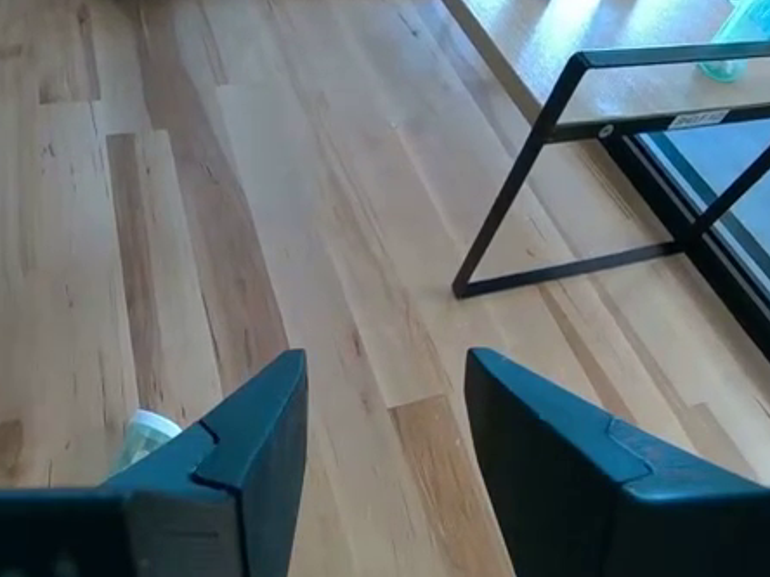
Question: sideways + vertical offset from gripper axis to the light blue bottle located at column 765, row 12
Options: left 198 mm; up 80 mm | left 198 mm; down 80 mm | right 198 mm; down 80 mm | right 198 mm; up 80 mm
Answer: right 198 mm; up 80 mm

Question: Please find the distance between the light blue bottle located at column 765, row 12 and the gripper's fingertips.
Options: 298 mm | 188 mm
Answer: 298 mm

